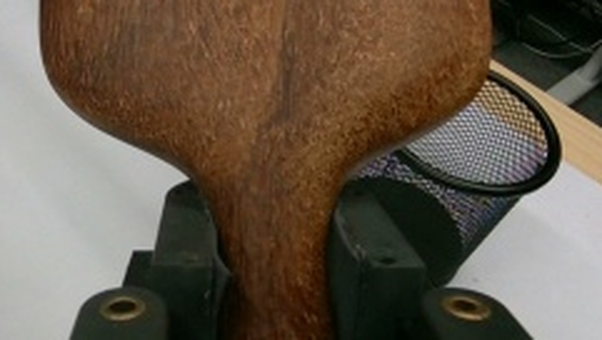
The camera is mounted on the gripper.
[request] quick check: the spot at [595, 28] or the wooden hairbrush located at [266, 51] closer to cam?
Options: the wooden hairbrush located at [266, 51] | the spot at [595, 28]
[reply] the wooden hairbrush located at [266, 51]
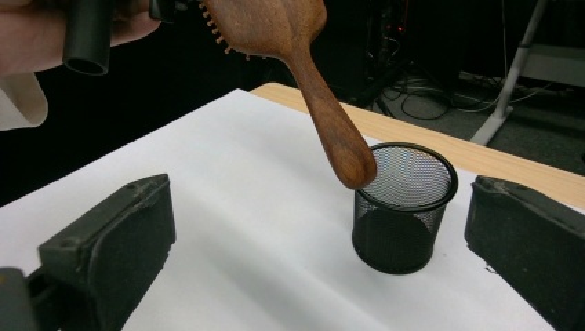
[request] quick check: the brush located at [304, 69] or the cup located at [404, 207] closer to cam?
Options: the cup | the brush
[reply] the brush
